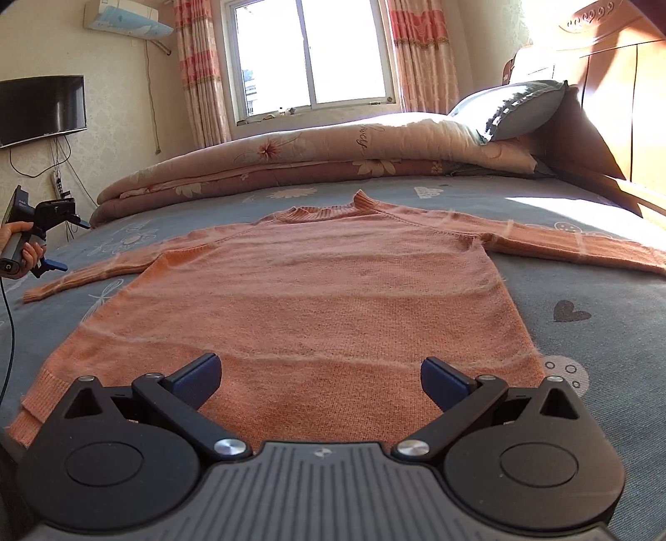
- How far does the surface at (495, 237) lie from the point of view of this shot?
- 334 mm
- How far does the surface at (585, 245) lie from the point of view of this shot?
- 306 mm
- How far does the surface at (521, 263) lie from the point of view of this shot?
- 305 mm
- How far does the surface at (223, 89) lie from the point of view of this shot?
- 2317 mm
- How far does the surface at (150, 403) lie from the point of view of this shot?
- 71 mm
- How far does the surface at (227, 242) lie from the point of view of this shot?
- 509 mm
